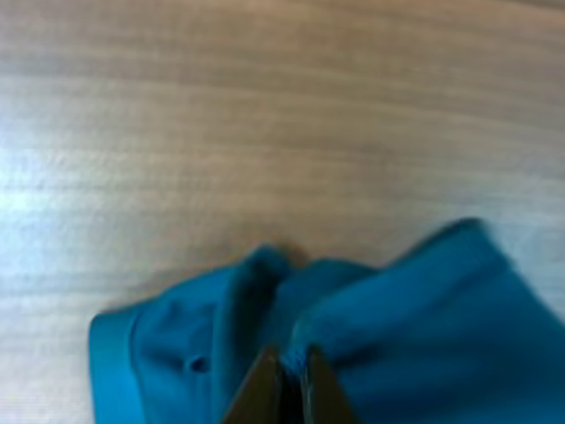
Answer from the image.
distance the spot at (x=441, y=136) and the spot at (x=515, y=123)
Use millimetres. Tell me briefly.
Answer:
The straight-line distance between the spot at (x=441, y=136) and the spot at (x=515, y=123) is 66 millimetres.
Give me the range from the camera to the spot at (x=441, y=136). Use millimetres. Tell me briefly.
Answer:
Along the camera's viewing axis, the spot at (x=441, y=136) is 315 millimetres out.
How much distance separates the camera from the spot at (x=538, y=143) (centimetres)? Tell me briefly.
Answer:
Seen from the camera, the spot at (x=538, y=143) lies at a depth of 32.8 centimetres.
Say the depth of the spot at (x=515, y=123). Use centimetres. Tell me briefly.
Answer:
The z-distance from the camera to the spot at (x=515, y=123) is 32.5 centimetres.
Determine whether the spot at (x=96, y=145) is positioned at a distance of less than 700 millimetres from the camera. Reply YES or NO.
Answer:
YES
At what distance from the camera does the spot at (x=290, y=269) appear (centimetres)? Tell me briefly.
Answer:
In this image, the depth of the spot at (x=290, y=269) is roughly 29.0 centimetres.
